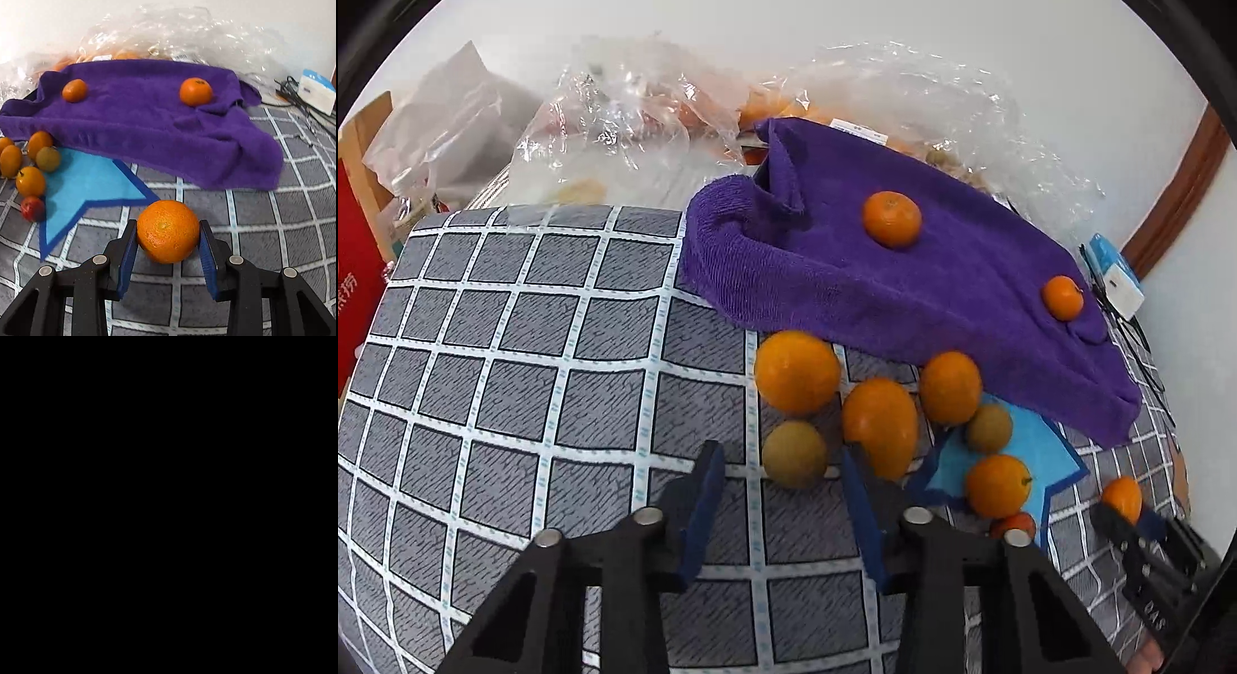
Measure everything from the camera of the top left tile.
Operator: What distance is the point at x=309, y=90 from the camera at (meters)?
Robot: Maybe 0.272 meters.
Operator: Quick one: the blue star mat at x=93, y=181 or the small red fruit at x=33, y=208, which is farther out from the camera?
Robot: I'd go with the blue star mat.
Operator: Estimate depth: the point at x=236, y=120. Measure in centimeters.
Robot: It's 16.7 centimeters away.
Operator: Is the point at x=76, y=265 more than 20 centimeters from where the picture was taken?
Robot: no
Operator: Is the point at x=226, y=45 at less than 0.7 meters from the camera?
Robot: yes
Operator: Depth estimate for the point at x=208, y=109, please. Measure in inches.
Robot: About 8.1 inches from the camera.
